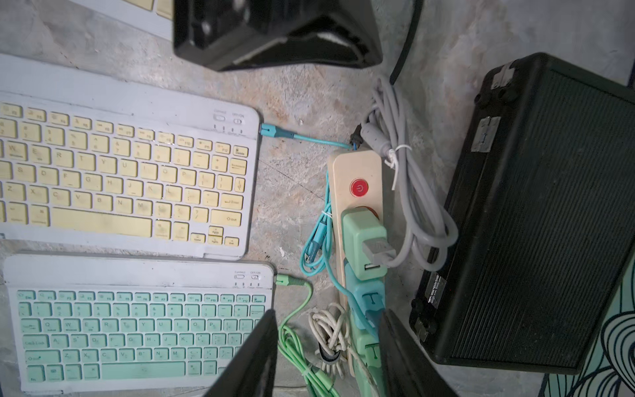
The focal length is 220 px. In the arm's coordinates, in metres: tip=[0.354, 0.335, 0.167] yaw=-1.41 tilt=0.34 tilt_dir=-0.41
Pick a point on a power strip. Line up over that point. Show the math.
Power strip: pixel (358, 172)
Spot straight below the gripper: (297, 218)
Error right in the image ≈ 0.054 m
Error up in the image ≈ 0.051 m
Image right, in the arm's axes = (cos(yaw), sin(yaw)) = (cos(-1.41), sin(-1.41)) = (0.160, -0.987)
Image up, in the arm's axes = (-sin(yaw), cos(yaw)) = (0.987, 0.160)
Move = error right × image right + error up × image up = 0.054 × (0.160, -0.987) + 0.051 × (0.987, 0.160) = (0.059, -0.045) m
Target = tip + move = (0.354, 0.335) + (0.059, -0.045) = (0.413, 0.290) m
Length of the move = √(0.059² + (-0.045)²) = 0.074 m
Lined up already (within 0.02 m)? 0.074 ≥ 0.02, so no
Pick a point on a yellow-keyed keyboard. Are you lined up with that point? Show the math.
Yellow-keyed keyboard: pixel (120, 172)
Spot straight below the gripper: (297, 218)
Error right in the image ≈ -0.165 m
Error up in the image ≈ 0.050 m
Image right, in the arm's axes = (cos(yaw), sin(yaw)) = (cos(-1.41), sin(-1.41)) = (0.160, -0.987)
Image up, in the arm's axes = (-sin(yaw), cos(yaw)) = (0.987, 0.160)
Move = error right × image right + error up × image up = -0.165 × (0.160, -0.987) + 0.050 × (0.987, 0.160) = (0.023, 0.171) m
Target = tip + move = (0.354, 0.335) + (0.023, 0.171) = (0.377, 0.506) m
Length of the move = √(0.023² + 0.171²) = 0.173 m
Lined up (within 0.02 m)? 0.173 ≥ 0.02, so no
